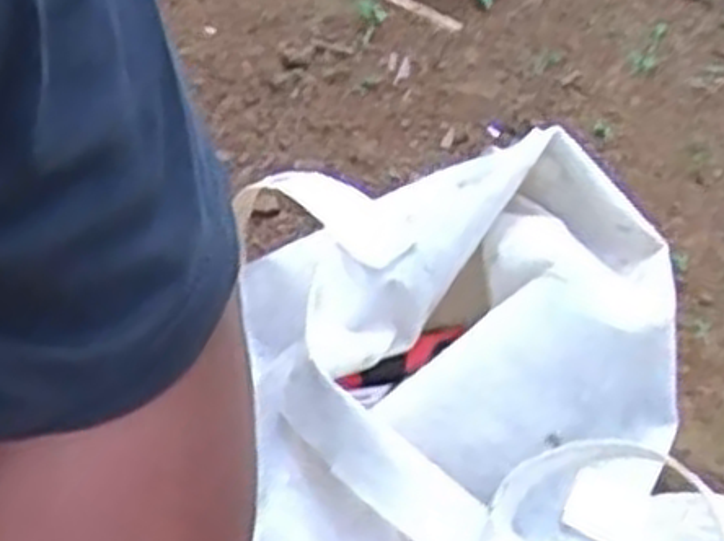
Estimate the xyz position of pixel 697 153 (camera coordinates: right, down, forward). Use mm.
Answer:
(218, -77, 783)

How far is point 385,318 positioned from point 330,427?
8.7 cm

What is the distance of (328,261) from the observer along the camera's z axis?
1.790ft

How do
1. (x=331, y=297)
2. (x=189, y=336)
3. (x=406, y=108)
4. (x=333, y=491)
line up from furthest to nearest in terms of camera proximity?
(x=406, y=108) > (x=331, y=297) > (x=333, y=491) > (x=189, y=336)

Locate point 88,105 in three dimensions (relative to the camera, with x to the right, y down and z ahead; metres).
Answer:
(-0.055, -0.034, 0.231)

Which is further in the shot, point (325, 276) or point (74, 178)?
point (325, 276)

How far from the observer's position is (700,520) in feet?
1.692

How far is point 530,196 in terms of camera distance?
0.603 metres

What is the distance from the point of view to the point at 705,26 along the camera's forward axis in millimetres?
926

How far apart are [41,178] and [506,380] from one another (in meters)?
0.329

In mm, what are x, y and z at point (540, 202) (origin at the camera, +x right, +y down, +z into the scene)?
(90, -35, 601)

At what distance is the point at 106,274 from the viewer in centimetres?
24.8

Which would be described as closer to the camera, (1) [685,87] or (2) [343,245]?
(2) [343,245]

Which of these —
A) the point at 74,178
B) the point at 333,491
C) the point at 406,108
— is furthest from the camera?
the point at 406,108

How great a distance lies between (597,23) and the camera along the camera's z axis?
0.945 m

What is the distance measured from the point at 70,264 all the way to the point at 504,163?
1.172 feet

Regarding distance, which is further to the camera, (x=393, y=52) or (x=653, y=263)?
(x=393, y=52)

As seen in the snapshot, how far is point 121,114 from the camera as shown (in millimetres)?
240

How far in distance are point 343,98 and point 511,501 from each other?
1.292 feet

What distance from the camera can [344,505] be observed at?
1.600 feet

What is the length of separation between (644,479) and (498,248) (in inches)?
4.95

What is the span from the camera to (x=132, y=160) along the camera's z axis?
246 mm

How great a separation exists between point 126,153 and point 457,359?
300 millimetres
